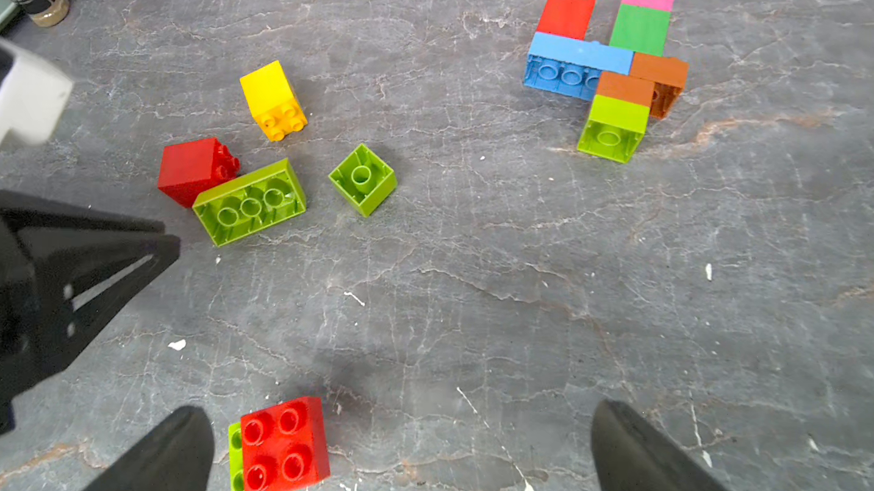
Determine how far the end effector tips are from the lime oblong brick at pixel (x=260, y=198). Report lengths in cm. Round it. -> 20 centimetres
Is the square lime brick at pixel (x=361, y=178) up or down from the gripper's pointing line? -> Down
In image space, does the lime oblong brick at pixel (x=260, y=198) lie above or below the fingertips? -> Above
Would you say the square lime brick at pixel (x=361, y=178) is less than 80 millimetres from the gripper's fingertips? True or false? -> False
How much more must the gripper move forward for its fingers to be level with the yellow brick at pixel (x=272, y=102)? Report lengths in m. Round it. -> 0.22 metres
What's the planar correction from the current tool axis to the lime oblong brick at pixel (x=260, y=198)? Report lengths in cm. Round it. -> 9 centimetres to the left and 4 centimetres down
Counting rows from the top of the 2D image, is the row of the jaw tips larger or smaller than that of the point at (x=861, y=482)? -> Smaller
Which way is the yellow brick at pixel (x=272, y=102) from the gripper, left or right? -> Left
